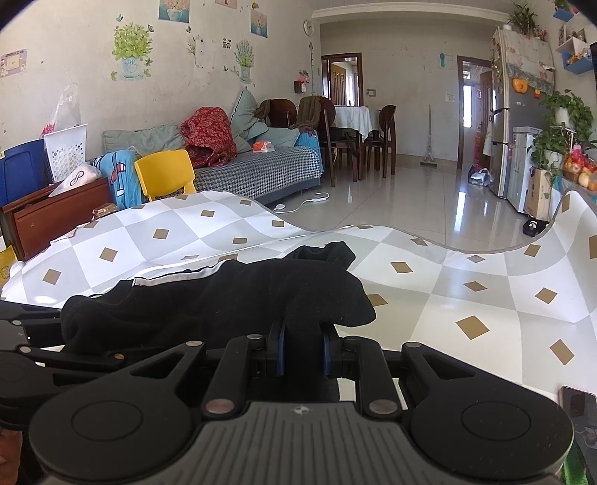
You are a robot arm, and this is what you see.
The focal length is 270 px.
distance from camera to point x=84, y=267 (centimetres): 59
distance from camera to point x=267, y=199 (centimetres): 178
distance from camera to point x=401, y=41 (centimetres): 345
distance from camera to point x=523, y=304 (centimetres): 41
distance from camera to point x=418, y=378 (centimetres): 7
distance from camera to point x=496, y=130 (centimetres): 228
